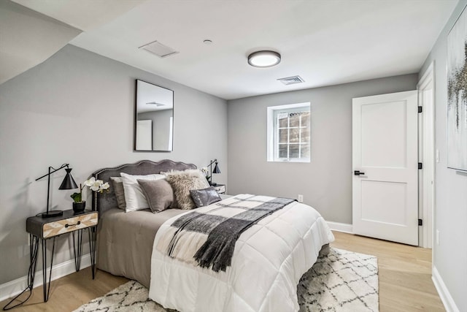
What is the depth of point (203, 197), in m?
2.824
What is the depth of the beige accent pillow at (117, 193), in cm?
279.7
